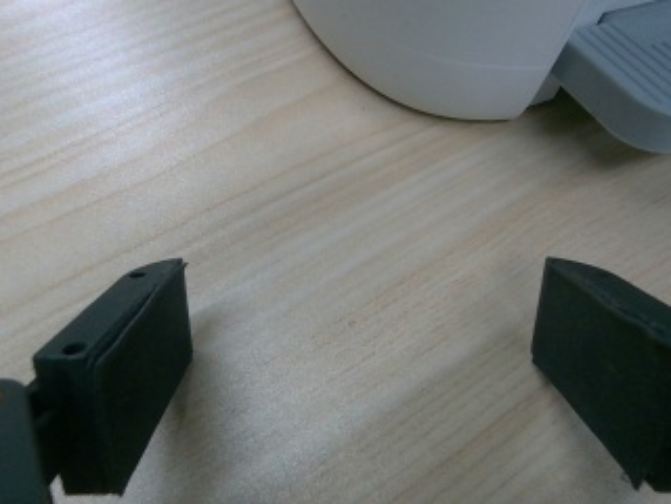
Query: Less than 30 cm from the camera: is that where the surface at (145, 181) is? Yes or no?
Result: Yes.
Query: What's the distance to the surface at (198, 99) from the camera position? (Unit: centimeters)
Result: 14.5 cm or so.
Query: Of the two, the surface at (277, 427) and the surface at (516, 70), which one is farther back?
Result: The surface at (516, 70), it's more distant.
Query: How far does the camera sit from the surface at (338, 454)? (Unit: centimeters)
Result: 9.6 cm.
